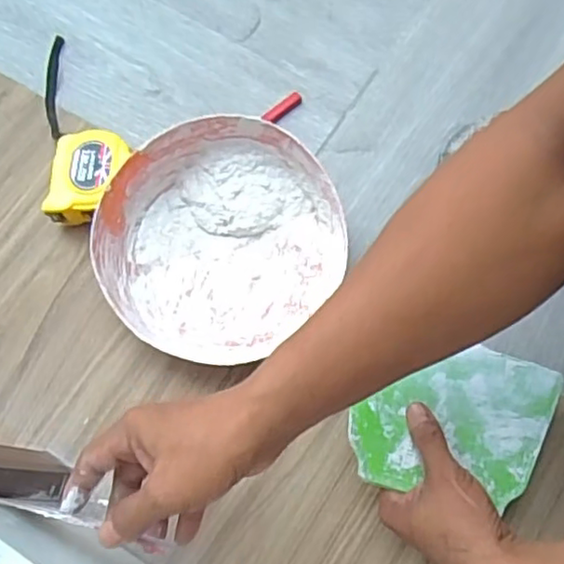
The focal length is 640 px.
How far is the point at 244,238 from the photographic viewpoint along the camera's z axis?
1.945ft

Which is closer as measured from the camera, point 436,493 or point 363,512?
point 436,493

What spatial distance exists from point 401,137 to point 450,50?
0.361ft

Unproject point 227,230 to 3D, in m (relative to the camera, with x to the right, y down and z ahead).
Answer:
(-0.049, -0.046, 0.590)

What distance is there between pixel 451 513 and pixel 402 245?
0.635ft

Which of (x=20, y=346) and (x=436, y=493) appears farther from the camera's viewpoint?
(x=20, y=346)

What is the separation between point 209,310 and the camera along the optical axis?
57.5cm

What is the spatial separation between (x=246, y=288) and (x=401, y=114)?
229 mm

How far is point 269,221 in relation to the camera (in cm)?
58.9

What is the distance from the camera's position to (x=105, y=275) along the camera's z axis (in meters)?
0.536

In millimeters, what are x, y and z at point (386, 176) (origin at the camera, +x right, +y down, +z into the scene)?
(98, -98, 612)

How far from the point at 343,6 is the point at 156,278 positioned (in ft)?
1.098

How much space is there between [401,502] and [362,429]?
6.0 centimetres

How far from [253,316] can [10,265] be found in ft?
0.748

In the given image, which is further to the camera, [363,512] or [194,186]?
[194,186]

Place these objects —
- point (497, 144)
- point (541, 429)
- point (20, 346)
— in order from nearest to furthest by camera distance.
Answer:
1. point (497, 144)
2. point (541, 429)
3. point (20, 346)

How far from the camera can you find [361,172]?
61.4cm

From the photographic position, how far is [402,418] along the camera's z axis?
0.492 m

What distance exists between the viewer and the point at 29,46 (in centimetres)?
66.5

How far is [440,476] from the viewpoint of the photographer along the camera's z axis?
0.441m

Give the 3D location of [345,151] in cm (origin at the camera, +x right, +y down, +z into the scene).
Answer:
(6.0, -12.3, 62.1)

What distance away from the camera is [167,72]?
656 mm

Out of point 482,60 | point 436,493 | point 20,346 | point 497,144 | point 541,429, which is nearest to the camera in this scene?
point 497,144
